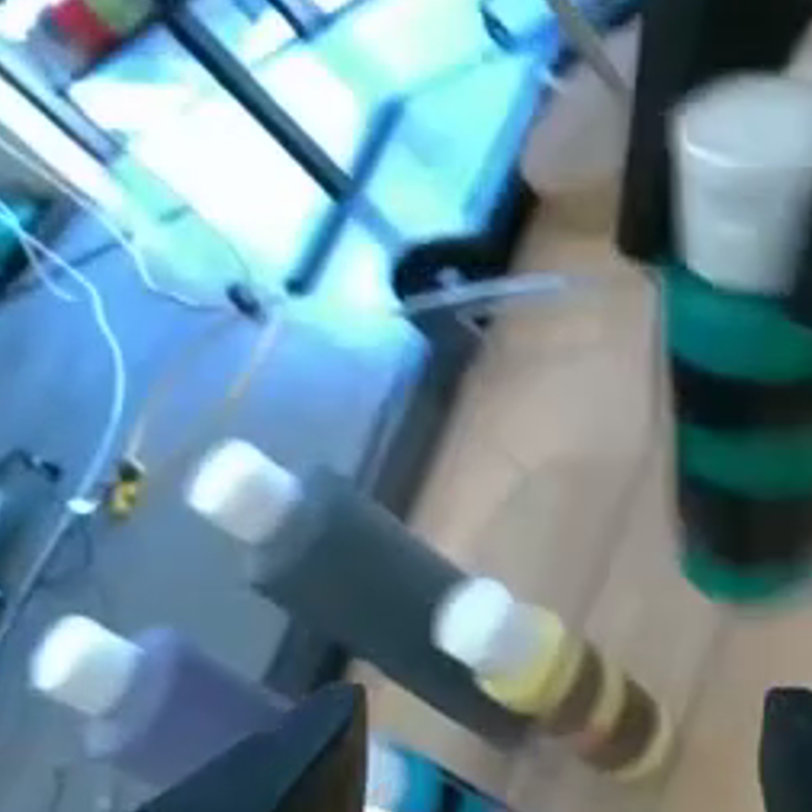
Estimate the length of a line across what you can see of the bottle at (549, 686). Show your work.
Physical size ≈ 3.0 cm
Endpoints: (527, 714), (585, 642)
Size in pixels = √((585 − 527)² + (714 − 642)²) = 92 px
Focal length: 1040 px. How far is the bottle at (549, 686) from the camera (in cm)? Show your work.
Distance = focal length × physical size ÷ size in pixels = 1040 × 3.0 ÷ 92 = 33.9 cm
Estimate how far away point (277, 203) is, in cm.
332.6
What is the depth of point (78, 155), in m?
4.520
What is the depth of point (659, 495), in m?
0.448
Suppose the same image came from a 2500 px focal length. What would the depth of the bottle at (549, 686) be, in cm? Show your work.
Distance = focal length × physical size ÷ size in pixels = 2500 × 3.0 ÷ 92 = 81.5 cm
